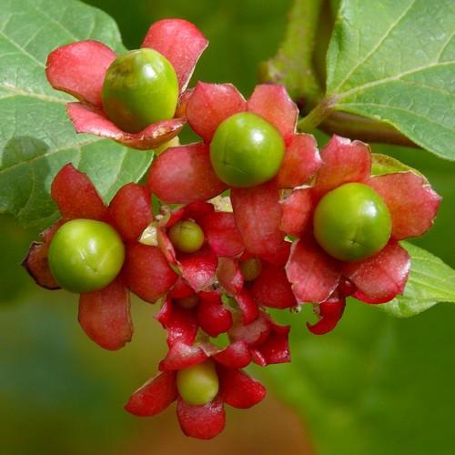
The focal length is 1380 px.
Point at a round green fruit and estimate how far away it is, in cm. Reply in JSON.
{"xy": [139, 90], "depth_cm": 16.0}
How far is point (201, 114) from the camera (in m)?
0.161
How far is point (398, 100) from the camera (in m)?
0.195
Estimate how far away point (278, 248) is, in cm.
15.9
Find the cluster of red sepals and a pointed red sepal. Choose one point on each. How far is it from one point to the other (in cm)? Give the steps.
Cluster of red sepals: at (223, 231), depth ≈ 16.1 cm
Pointed red sepal: at (115, 133), depth ≈ 16.0 cm
Gap in the image plane ≈ 1.7 cm
Depth gap = 16.1 - 16.0 = 0.1 cm
Straight-line distance = √(gap in the image plane² + depth gap²) = √(1.7² + 0.1²) = 1.7 cm
